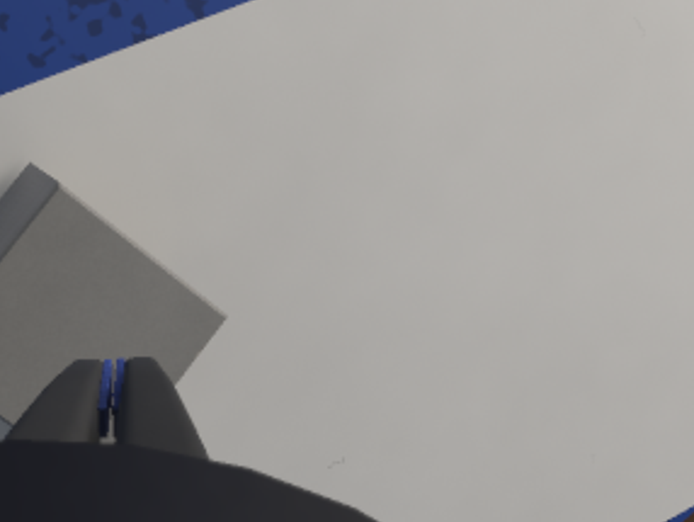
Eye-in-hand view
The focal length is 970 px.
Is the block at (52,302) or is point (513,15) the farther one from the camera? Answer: point (513,15)
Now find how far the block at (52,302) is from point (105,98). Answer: about 7.2cm
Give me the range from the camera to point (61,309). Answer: about 19.4cm
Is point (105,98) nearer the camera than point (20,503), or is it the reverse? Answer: point (20,503)
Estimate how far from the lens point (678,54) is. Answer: about 31.6cm
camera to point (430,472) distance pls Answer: about 30.4cm
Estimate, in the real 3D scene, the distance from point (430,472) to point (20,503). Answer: about 26.0cm
